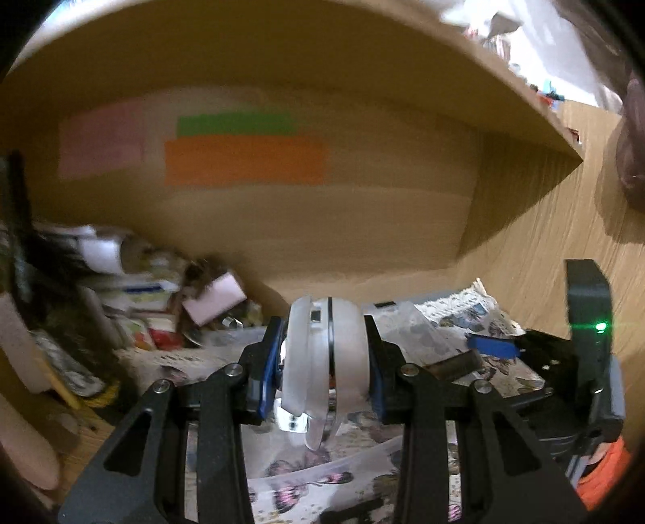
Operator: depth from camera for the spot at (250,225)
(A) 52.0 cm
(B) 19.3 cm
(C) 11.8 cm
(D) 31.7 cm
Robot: D
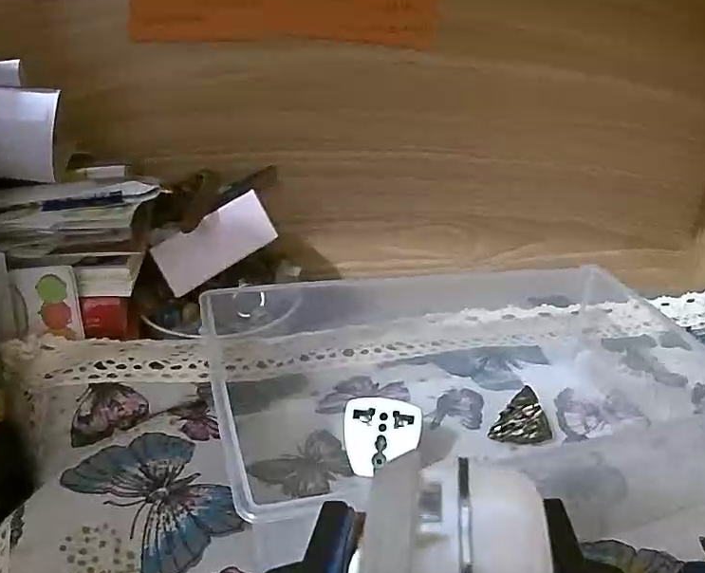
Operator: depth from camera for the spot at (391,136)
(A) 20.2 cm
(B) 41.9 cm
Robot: B
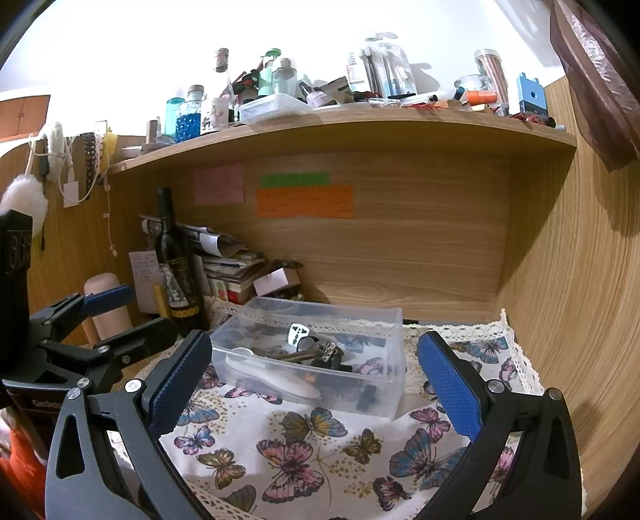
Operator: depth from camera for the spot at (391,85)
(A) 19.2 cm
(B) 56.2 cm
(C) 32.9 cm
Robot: C
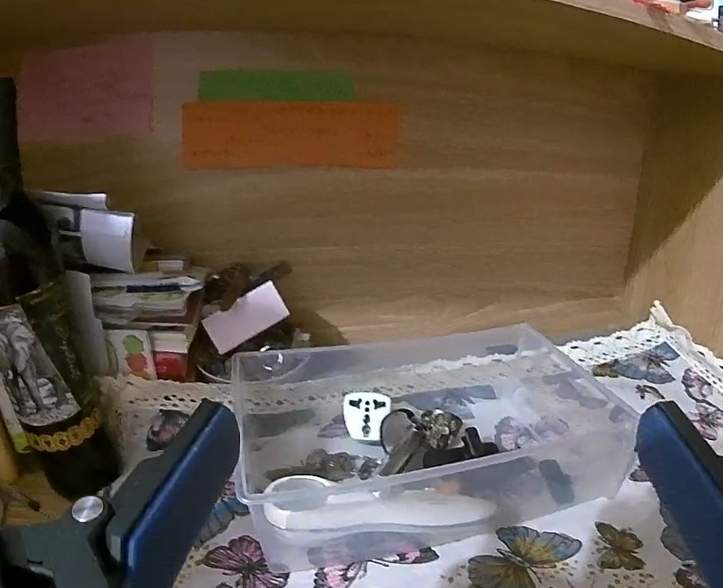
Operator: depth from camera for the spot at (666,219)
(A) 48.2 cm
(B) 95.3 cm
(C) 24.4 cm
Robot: A
